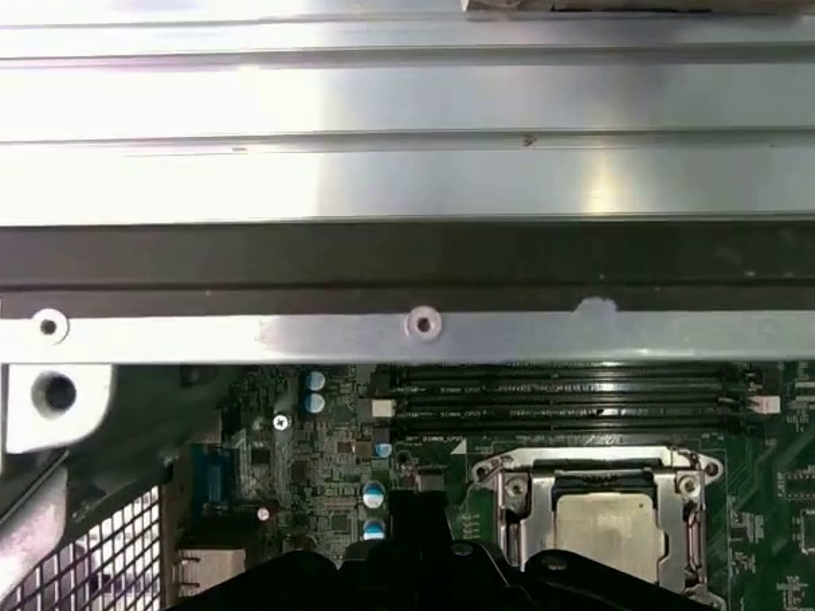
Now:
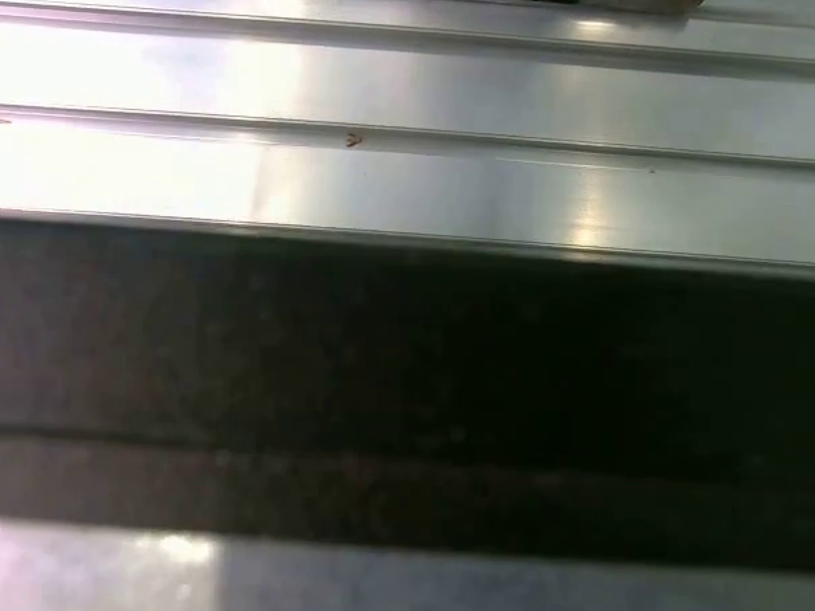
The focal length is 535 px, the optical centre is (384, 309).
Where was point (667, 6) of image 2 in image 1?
[785, 7]
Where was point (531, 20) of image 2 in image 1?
[671, 30]
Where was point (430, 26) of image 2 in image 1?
[591, 42]
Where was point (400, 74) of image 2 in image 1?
[571, 83]
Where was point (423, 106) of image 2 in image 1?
[592, 108]
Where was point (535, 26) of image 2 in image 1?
[675, 34]
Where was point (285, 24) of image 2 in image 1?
[475, 50]
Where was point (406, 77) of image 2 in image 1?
[576, 85]
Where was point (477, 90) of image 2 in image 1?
[633, 91]
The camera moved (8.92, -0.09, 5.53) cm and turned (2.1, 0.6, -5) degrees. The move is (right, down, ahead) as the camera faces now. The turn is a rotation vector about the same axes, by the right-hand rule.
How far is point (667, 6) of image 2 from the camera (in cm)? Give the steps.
In image 1: (785, 7)
Lens distortion: small
Without the rotation = (785, 7) rotated by (-2.1, -0.6, 5) degrees = (792, 69)
Disparity in x = 792 - 667 = 125 px
Pixels from centre = 792 - 384 = 408 px
Depth = (focal length * move right - pixels from centre * move ahead) / disparity = (535 * 8.92 - 408 * 5.53) / 125 = (4772.2 - 2256.24) / 125 = 2515.96 / 125 = 20.1 cm
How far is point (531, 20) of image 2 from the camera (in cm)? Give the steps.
In image 1: (671, 30)
Lens distortion: small
Without the rotation = (671, 30) rotated by (-2.1, -0.6, 5) degrees = (681, 81)
Disparity in x = 681 - 531 = 150 px
Pixels from centre = 681 - 384 = 297 px
Depth = (focal length * move right - pixels from centre * move ahead) / disparity = (535 * 8.92 - 297 * 5.53) / 150 = (4772.2 - 1642.41) / 150 = 3129.79 / 150 = 20.9 cm
